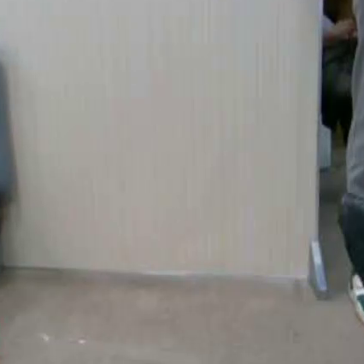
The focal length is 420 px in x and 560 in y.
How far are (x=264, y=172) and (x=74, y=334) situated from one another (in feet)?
2.365

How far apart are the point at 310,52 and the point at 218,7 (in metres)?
0.303

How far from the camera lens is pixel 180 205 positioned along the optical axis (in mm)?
1468

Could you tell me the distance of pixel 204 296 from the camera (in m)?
1.365

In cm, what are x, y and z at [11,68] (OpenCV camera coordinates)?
(-61.9, -30.9, 147.3)

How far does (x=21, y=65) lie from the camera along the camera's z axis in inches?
57.79

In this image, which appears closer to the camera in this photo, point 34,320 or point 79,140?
point 34,320

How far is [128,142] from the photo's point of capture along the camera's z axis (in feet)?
4.791

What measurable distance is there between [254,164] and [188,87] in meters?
0.288

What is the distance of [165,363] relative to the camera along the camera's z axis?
103.9 cm

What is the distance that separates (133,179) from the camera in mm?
1476

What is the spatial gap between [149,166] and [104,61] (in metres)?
0.309

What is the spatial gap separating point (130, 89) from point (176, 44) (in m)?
0.189

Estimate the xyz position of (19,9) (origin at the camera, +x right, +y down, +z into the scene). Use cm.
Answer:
(-57.5, -45.8, 144.2)

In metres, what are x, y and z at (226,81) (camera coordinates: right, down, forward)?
(0.139, -0.241, 1.396)

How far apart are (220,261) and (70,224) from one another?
0.556m

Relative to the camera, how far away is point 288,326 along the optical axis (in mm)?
1190

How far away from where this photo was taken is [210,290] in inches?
55.20

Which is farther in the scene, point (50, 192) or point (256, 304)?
point (50, 192)

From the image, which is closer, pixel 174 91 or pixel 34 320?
pixel 34 320

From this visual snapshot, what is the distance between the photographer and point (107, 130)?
57.56 inches
